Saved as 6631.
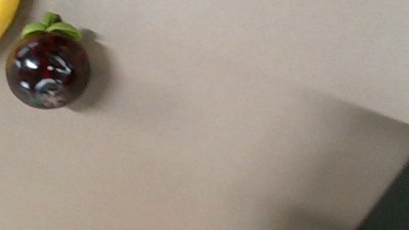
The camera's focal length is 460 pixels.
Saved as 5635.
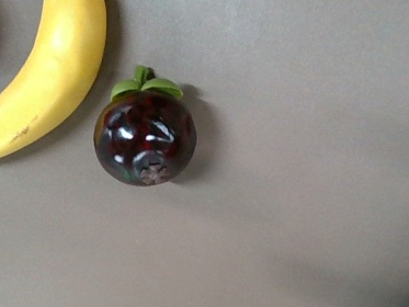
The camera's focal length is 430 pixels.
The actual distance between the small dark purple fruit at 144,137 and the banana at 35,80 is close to 8.5 centimeters.
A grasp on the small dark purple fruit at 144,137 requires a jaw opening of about 5.9 centimeters.
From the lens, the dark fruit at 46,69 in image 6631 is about 31.9 centimeters away.
